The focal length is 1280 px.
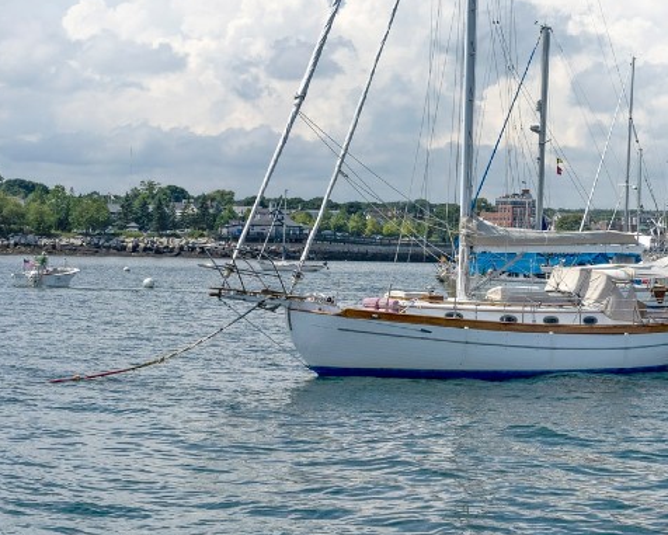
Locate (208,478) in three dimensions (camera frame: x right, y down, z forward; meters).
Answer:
(-2.48, 4.23, 26.63)

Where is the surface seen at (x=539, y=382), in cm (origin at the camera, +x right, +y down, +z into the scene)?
(672, 377, 4171)

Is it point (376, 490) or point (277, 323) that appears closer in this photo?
point (376, 490)

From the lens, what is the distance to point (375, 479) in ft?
86.2

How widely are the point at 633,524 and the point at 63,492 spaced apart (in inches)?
419

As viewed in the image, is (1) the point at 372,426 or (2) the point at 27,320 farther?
(2) the point at 27,320

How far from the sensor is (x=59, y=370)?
48.1 meters

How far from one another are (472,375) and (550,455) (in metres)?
11.9

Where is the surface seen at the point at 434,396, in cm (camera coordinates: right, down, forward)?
(301, 384, 3836)

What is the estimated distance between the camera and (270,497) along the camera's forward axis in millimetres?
24578

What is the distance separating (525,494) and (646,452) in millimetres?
6266

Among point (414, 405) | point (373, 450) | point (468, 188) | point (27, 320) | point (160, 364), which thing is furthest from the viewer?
point (27, 320)

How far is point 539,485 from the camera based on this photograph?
25897 mm

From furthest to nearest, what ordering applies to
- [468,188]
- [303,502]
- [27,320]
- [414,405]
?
[27,320], [468,188], [414,405], [303,502]

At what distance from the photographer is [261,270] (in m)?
41.8

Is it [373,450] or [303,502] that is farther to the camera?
[373,450]

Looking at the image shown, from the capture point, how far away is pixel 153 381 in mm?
44429

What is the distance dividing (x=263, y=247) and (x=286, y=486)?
43.9 ft

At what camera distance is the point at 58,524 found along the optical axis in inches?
882

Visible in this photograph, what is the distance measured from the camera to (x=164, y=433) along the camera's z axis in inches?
1290

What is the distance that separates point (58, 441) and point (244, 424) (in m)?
4.96

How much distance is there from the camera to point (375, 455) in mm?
29088

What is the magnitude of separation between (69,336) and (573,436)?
3793 cm
